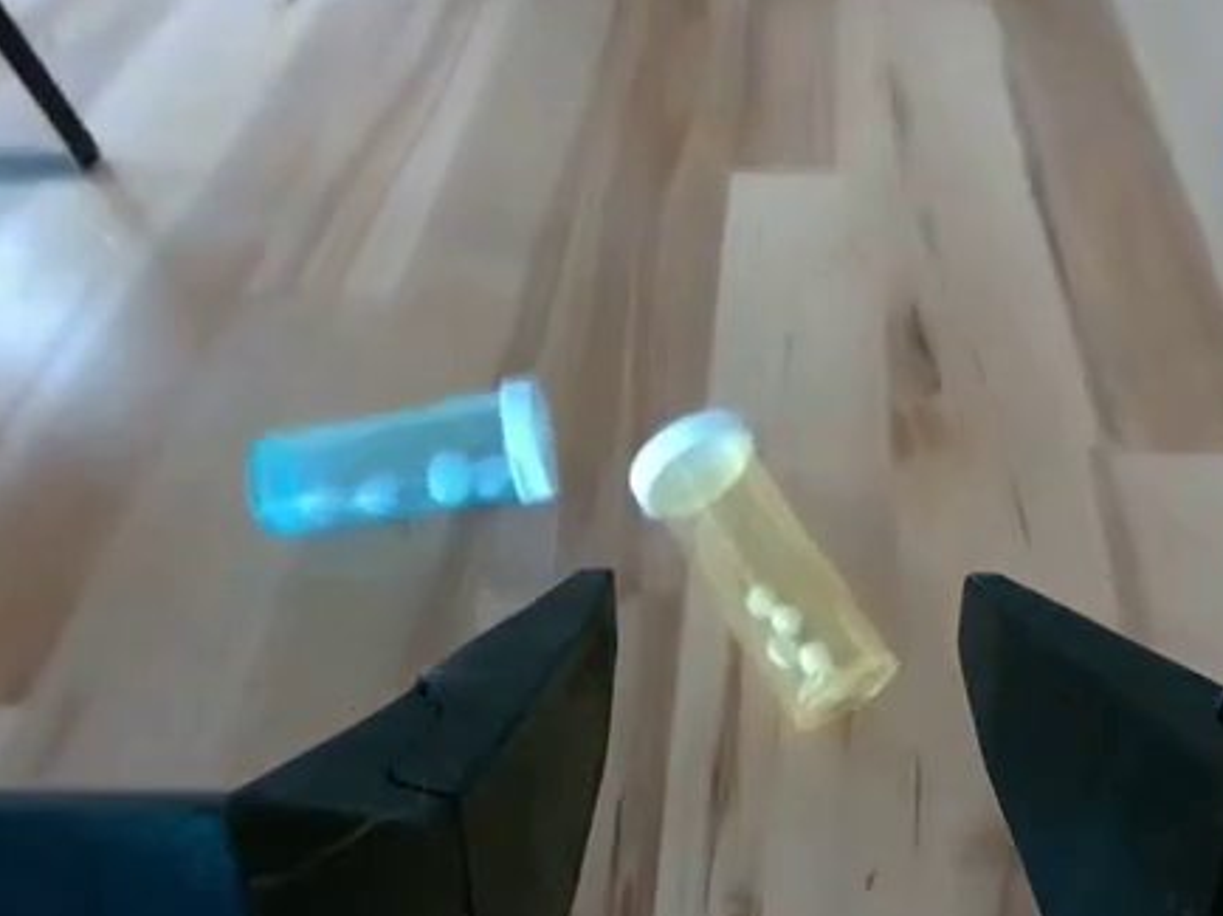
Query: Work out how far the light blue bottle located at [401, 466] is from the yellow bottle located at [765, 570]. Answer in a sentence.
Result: The yellow bottle located at [765, 570] lies at a distance from the light blue bottle located at [401, 466] of about 8.3cm.
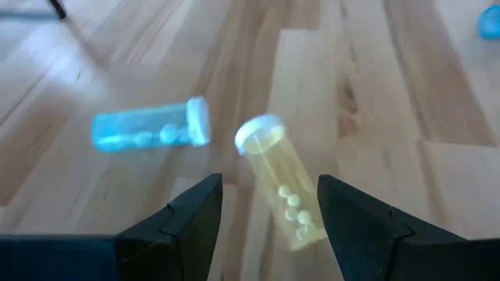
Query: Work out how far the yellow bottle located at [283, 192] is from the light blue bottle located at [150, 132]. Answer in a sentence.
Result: The light blue bottle located at [150, 132] lies at a distance from the yellow bottle located at [283, 192] of about 8.3cm.
